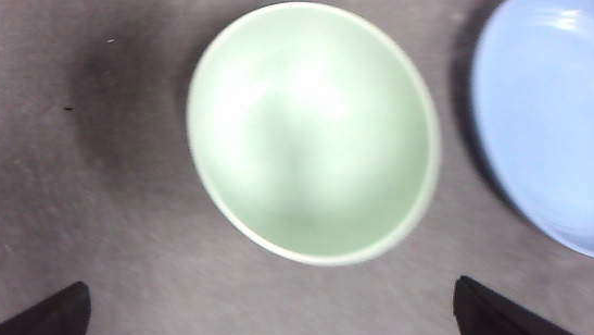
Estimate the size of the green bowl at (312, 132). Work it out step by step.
Actual span ~ 13.8 cm
Opposite edges: (312, 3), (312, 264)
Apparent span = 264 - 3 = 261 px
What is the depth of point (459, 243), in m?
0.325
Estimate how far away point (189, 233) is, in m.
0.278
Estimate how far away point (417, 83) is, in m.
0.279
